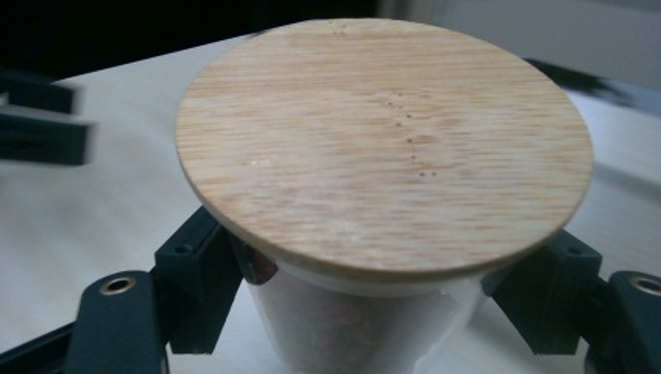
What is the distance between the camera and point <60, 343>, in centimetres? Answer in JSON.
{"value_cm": 5.9}

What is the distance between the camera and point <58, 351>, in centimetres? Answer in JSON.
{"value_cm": 5.9}

